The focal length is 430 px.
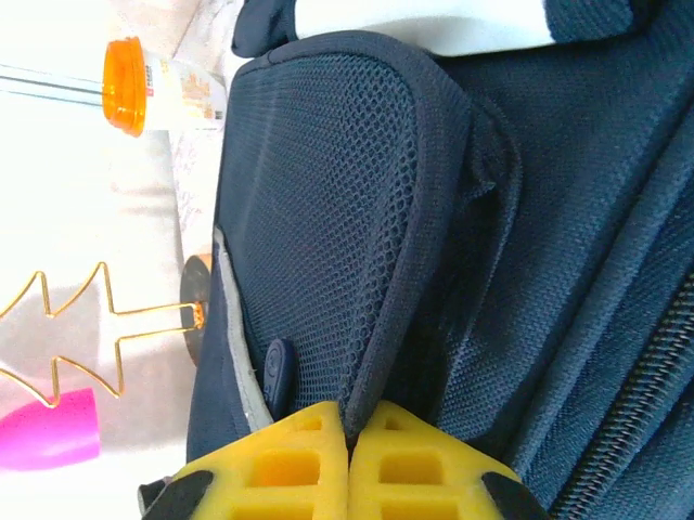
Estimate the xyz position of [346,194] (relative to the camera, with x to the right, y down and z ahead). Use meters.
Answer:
(0.000, -0.015, 0.095)

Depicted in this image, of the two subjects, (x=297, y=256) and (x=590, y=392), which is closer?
(x=590, y=392)

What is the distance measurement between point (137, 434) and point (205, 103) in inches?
19.02

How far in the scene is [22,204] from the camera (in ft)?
1.951

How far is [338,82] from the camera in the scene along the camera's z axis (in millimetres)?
98

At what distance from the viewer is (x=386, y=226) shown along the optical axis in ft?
0.255

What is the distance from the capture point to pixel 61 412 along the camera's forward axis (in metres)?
0.468

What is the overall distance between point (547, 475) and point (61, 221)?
0.714m

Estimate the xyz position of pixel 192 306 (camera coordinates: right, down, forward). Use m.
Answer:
(-0.197, 0.054, 0.544)

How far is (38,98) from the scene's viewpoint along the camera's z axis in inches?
24.70

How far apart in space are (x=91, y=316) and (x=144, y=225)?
0.538 feet

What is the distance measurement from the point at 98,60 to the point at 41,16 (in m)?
0.096

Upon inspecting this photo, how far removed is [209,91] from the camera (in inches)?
18.50

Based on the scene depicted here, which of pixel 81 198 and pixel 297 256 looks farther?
pixel 81 198

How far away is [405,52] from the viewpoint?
0.082 m

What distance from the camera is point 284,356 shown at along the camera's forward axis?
0.110 metres

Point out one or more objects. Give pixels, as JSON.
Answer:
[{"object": "mesh pocket", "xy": [324, 216]}]
